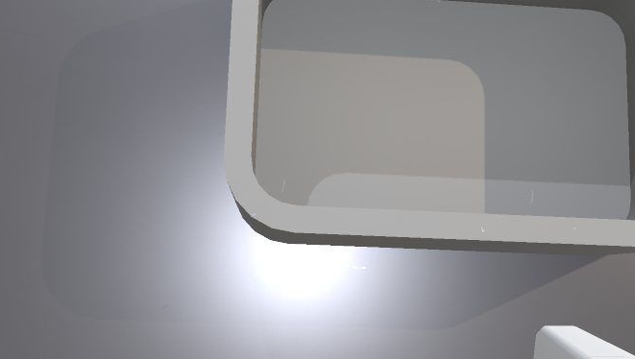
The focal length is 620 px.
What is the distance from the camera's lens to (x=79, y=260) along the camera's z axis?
7.97 inches

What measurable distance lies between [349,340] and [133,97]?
11.0 centimetres

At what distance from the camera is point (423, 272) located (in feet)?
0.692

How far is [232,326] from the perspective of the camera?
203 mm

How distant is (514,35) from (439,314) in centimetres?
10.2

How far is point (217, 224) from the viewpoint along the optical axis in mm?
208

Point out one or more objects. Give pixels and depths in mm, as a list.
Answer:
- tray (476, 107): 219 mm

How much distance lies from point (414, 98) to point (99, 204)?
4.43 inches

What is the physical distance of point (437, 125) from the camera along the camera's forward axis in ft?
0.711

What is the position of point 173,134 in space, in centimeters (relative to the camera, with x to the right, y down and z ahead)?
(-4.9, -1.5, 21.2)

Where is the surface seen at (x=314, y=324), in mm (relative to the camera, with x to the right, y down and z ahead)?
(-1, 48, 205)

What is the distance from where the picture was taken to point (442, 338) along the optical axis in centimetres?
20.8

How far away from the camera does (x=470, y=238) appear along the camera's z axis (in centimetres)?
16.4

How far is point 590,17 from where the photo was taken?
228 mm
